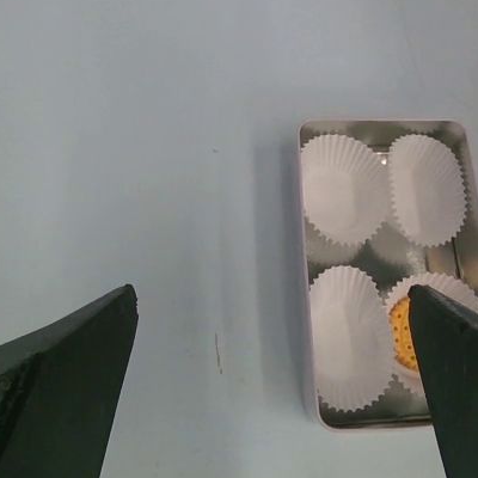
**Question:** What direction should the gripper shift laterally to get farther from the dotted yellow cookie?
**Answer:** Left

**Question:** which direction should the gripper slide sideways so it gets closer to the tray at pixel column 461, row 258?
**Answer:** Right

